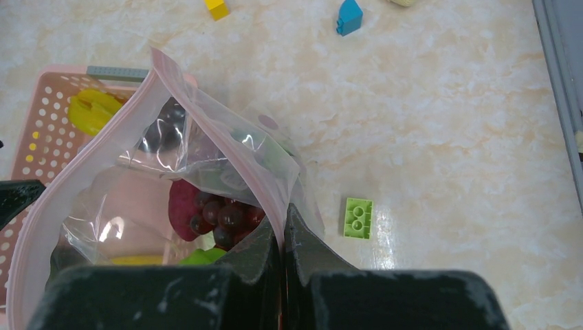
Keeping the basket @ <51, 139> where it is, which way must the green block @ <359, 206> be moved to reach it, right or left?
A) left B) right
A
For the green block @ <359, 206> to reach the basket @ <51, 139>, which vertical direction in the image does it need to move?
A) down B) up
B
Determine whether a 10 cm forward translation of the gripper leaves the fingertips short of the point level with the basket @ <51, 139>.
A) No B) Yes
B
